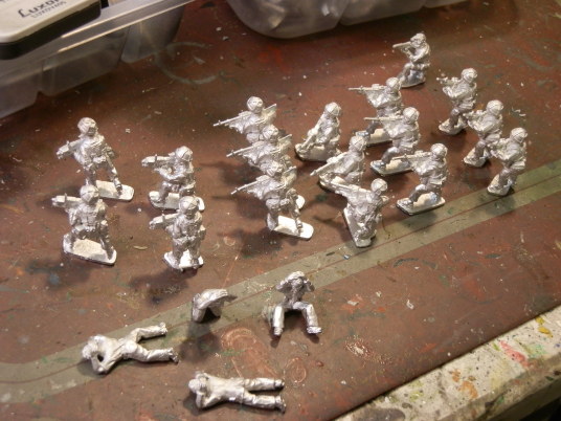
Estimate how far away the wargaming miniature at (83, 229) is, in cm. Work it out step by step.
Endpoints: (86, 183), (105, 264)
Actual size ≈ 2.0 cm
Size in pixels = sqrt((105 - 86)^2 + (264 - 183)^2) = 83 px
Focal length ≈ 990 px
Distance = focal length * actual size / size in pixels = 990 * 2.0 / 83 = 23.9 cm
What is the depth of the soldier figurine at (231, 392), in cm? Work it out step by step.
Endpoints: (187, 385), (282, 388)
Actual size ≈ 2.3 cm
Size in pixels = sqrt((282 - 187)^2 + (388 - 385)^2) = 95 px
Distance = focal length * actual size / size in pixels = 990 * 2.3 / 95 = 24.0 cm
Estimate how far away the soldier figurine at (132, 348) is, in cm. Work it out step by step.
Endpoints: (81, 350), (166, 334)
Actual size ≈ 2.1 cm
Size in pixels = sqrt((166 - 81)^2 + (350 - 334)^2) = 86 px
Distance = focal length * actual size / size in pixels = 990 * 2.1 / 86 = 24.2 cm
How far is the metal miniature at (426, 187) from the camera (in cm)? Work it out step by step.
Endpoints: (433, 144), (426, 211)
Actual size ≈ 2.0 cm
Size in pixels = sqrt((433 - 426)^2 + (211 - 144)^2) = 67 px
Distance = focal length * actual size / size in pixels = 990 * 2.0 / 67 = 29.6 cm
